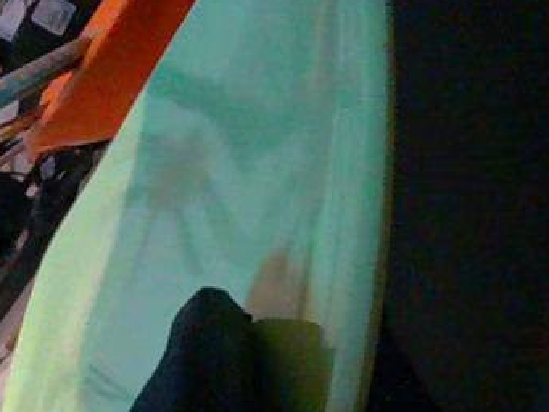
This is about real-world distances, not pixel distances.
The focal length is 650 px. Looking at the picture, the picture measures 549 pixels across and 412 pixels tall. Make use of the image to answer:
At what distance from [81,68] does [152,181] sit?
4.00 inches

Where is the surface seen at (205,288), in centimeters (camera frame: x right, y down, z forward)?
(-1.0, 1.2, 8.9)

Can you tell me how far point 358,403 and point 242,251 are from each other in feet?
0.206

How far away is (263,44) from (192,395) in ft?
0.310

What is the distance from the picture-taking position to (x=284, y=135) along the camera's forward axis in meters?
0.125

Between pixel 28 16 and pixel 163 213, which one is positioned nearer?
pixel 163 213

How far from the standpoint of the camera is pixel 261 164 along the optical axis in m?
0.133

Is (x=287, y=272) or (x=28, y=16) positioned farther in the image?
(x=28, y=16)

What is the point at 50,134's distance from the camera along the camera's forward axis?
283mm

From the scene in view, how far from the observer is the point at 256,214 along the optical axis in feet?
0.414

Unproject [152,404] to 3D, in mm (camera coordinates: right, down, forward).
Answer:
(-13, 21, 67)

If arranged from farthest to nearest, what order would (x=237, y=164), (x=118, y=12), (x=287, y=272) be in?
1. (x=118, y=12)
2. (x=237, y=164)
3. (x=287, y=272)

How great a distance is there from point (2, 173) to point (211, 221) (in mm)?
500

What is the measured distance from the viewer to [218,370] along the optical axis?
69 millimetres

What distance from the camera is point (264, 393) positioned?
0.237 ft

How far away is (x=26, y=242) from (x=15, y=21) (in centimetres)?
24.6

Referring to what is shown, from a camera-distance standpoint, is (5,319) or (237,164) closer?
(237,164)

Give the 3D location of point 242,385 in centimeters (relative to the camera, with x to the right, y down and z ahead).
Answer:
(-0.3, 1.9, 6.8)

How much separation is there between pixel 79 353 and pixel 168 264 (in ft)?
0.174

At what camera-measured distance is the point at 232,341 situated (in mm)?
74

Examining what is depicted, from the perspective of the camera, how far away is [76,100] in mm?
274

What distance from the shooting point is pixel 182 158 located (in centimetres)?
17.0

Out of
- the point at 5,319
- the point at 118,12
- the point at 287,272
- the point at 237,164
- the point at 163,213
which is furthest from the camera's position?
the point at 5,319
